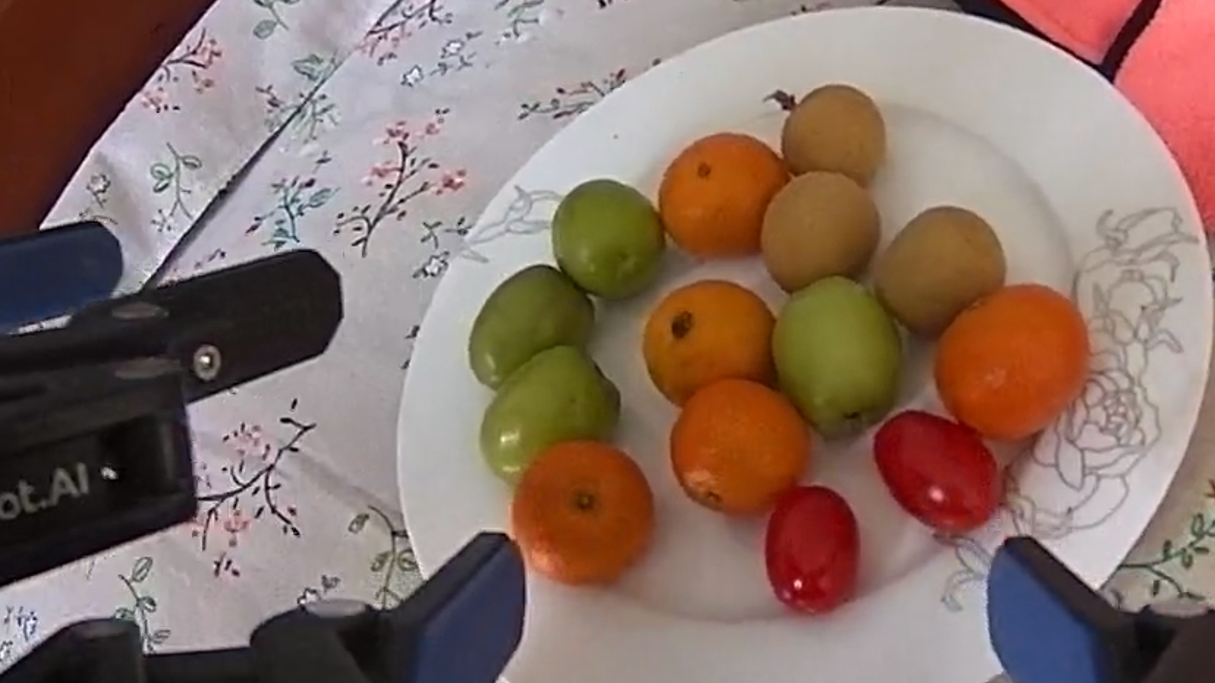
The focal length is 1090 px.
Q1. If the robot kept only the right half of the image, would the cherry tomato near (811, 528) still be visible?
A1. Yes

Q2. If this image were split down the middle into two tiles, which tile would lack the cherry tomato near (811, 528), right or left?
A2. Left

